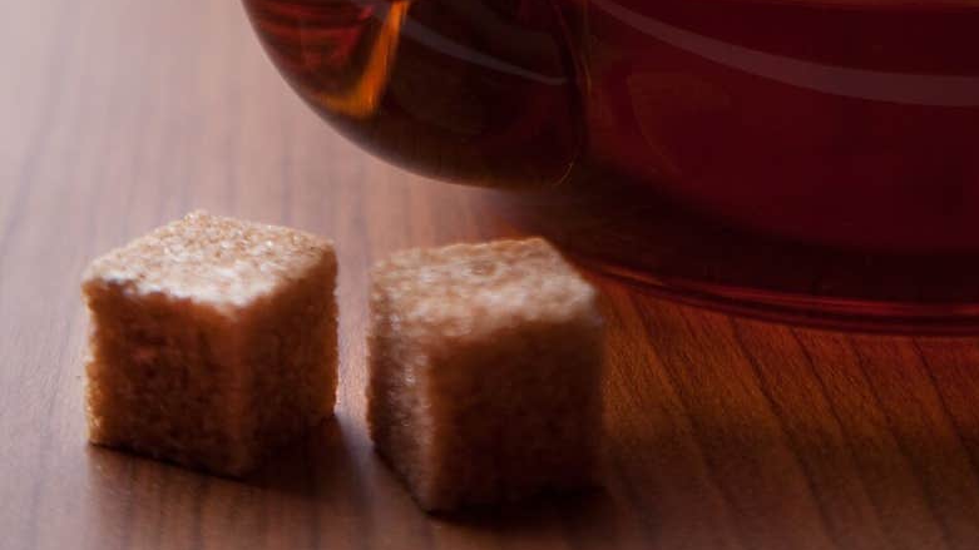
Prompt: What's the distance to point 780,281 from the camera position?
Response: 27.5 centimetres

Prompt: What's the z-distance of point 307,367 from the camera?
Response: 26.5 centimetres

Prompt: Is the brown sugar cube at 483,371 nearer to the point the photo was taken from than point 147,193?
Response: yes

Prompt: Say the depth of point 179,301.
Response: 26.0 centimetres

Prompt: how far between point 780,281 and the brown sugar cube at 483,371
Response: 3.2 centimetres

